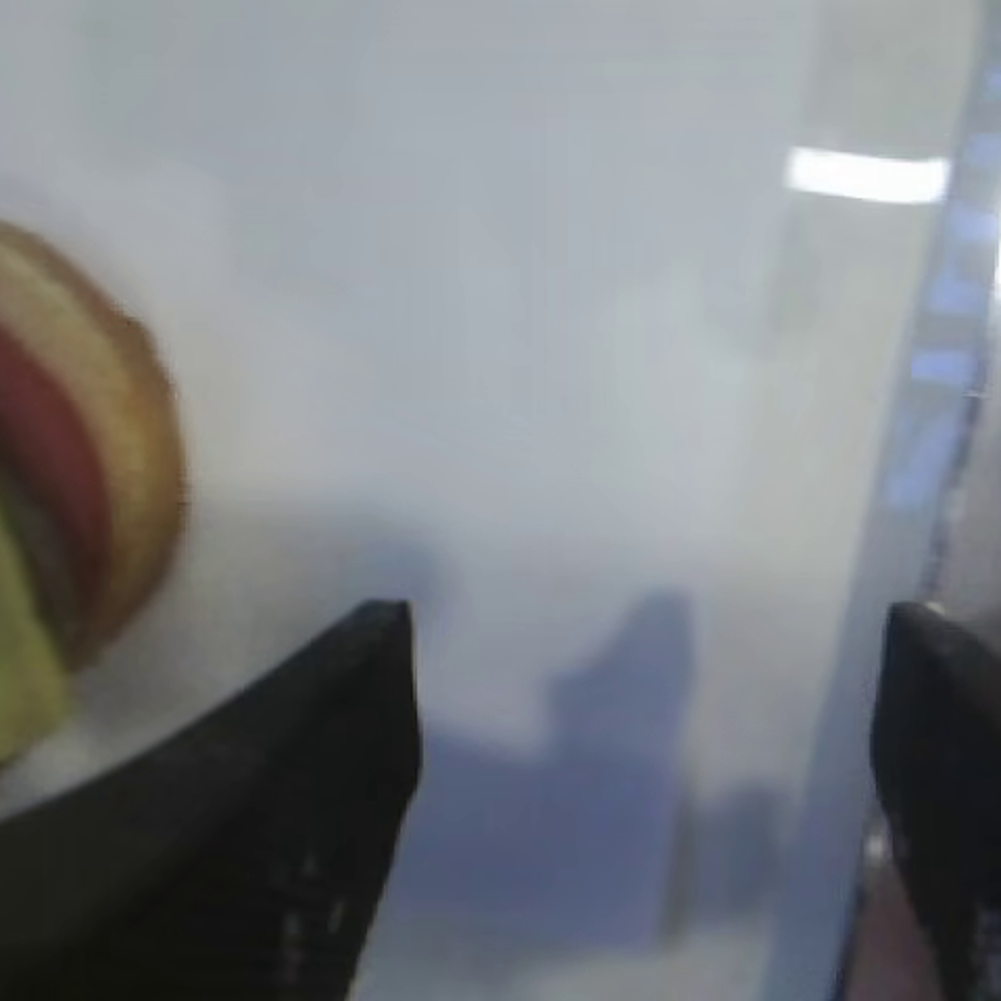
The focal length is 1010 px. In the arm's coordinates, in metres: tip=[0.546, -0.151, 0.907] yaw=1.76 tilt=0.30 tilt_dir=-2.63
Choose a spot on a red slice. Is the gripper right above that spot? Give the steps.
Red slice: pixel (44, 443)
Going straight down, the gripper lands at: (682, 562)
Gap right in the picture ≈ -0.107 m
Gap up in the picture ≈ 0.024 m
Picture right, in the arm's axes = (cos(yaw), sin(yaw)) = (cos(1.76), sin(1.76)) = (-0.188, 0.982)
Picture up, in the arm's axes = (-sin(yaw), cos(yaw)) = (-0.982, -0.188)
Move = gap right * picture right + gap up * picture up = -0.107 * (-0.188, 0.982) + 0.024 * (-0.982, -0.188) = (-0.003, -0.110) m
New position = tip + move = (0.546, -0.151) + (-0.003, -0.110) = (0.543, -0.261) m
Length of the move = sqrt((-0.003)^2 + (-0.110)^2) = 0.110 m
Lined up (within 0.02 m)? 0.110 >= 0.02, so no
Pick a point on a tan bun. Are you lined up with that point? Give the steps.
Tan bun: pixel (34, 293)
Going straight down, the gripper lands at: (682, 562)
Gap right in the picture ≈ -0.113 m
Gap up in the picture ≈ 0.049 m
Picture right, in the arm's axes = (cos(yaw), sin(yaw)) = (cos(1.76), sin(1.76)) = (-0.188, 0.982)
Picture up, in the arm's axes = (-sin(yaw), cos(yaw)) = (-0.982, -0.188)
Move = gap right * picture right + gap up * picture up = -0.113 * (-0.188, 0.982) + 0.049 * (-0.982, -0.188) = (-0.027, -0.120) m
New position = tip + move = (0.546, -0.151) + (-0.027, -0.120) = (0.519, -0.271) m
Length of the move = sqrt((-0.027)^2 + (-0.120)^2) = 0.123 m
Lined up (within 0.02 m)? 0.123 >= 0.02, so no
